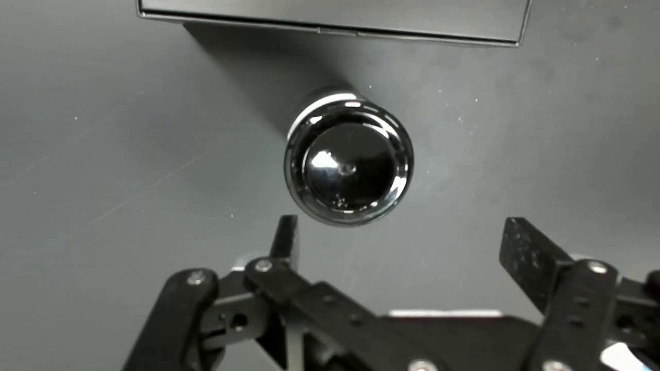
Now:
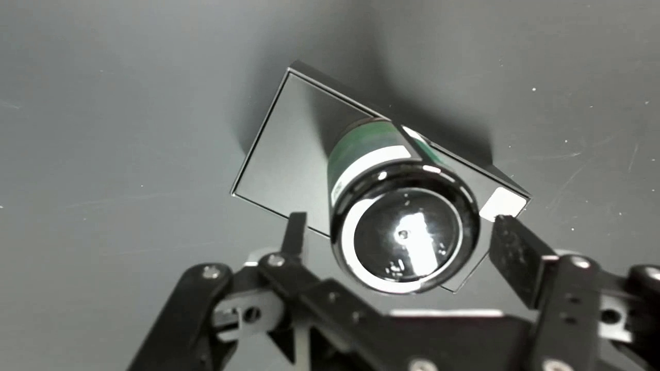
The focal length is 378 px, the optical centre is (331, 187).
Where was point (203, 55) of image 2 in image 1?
out of view
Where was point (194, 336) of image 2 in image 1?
on the gripper
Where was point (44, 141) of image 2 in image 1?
out of view
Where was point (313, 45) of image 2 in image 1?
out of view
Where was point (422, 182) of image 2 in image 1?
moved
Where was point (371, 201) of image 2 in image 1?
moved
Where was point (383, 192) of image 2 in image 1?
moved
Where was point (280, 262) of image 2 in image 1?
on the gripper
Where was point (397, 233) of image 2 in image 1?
moved
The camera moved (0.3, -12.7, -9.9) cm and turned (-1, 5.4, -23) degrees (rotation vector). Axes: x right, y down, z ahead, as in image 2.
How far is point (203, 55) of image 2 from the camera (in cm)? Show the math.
Match in image 1: out of view, so can't triangulate
Depth by eye ≈ 30.9 cm
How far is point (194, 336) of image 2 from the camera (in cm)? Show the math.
Match in image 1: it moves with the camera, so can't triangulate
Depth by eye ≈ 8.5 cm
